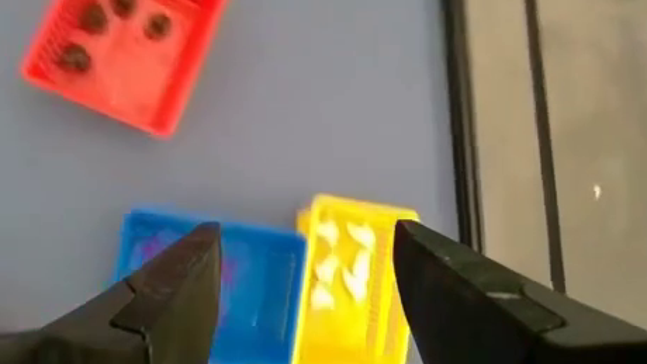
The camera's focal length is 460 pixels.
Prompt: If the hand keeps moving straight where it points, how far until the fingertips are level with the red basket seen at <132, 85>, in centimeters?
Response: 30.3cm.

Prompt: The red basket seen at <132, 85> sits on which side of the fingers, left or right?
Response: Left.

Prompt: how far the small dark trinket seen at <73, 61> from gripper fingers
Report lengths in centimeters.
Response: 33.5cm.

